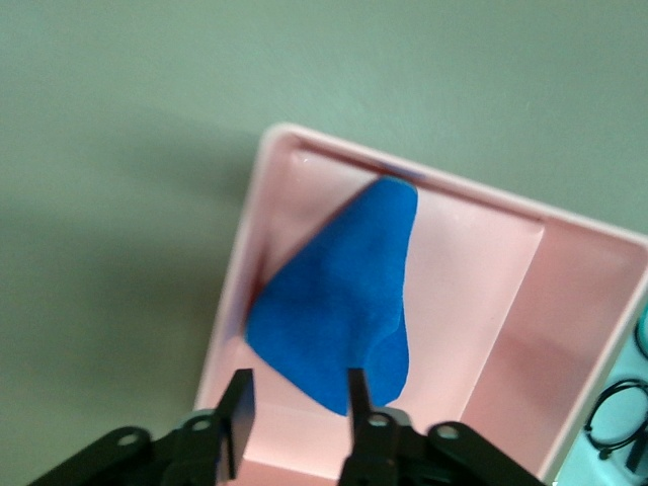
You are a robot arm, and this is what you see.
estimated depth of the point at (118, 436) = 106 millimetres
the cloth seen at (339, 300) depth = 281 millimetres
sensor-to-point at (589, 273) distance = 275 millimetres
depth reading for the point at (532, 356) = 309 millimetres
camera range to the point at (527, 37) = 292 millimetres
the cloth seen at (339, 300) to the point at (527, 37) dist = 242 millimetres
the point at (448, 293) z-depth = 342 millimetres
